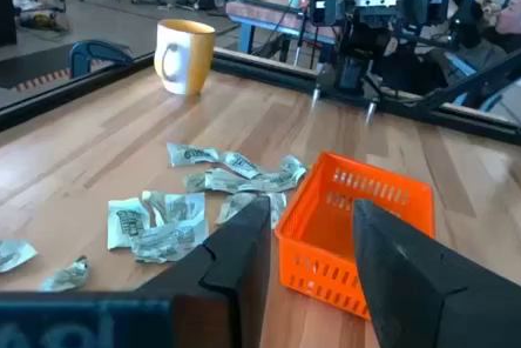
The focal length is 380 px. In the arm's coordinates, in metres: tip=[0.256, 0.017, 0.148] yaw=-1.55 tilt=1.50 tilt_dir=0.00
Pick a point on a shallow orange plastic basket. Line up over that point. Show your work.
Shallow orange plastic basket: pixel (315, 227)
Spot straight below the gripper: below the picture
Offset right in the picture: about 0.050 m
Offset up in the picture: about 0.214 m
Picture right, in the arm's axes = (cos(yaw), sin(yaw)) = (cos(-1.55), sin(-1.55)) = (0.021, -1.000)
Picture up, in the arm's axes = (-sin(yaw), cos(yaw)) = (1.000, 0.021)
Move = offset right * picture right + offset up * picture up = 0.050 * (0.021, -1.000) + 0.214 * (1.000, 0.021) = (0.215, -0.046) m
Goal = tip + move = (0.256, 0.017) + (0.215, -0.046) = (0.471, -0.029) m
Distance to move = sqrt(0.215^2 + (-0.046)^2) = 0.220 m
Already lined up (within 0.02 m)? 0.220 >= 0.02, so no
